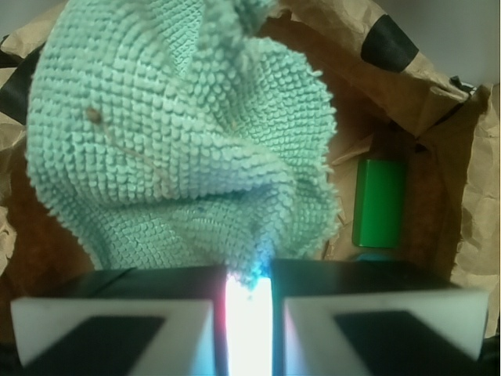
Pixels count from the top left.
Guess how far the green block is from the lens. 18.1 cm
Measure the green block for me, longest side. 6.4 cm
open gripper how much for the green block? 3.4 cm
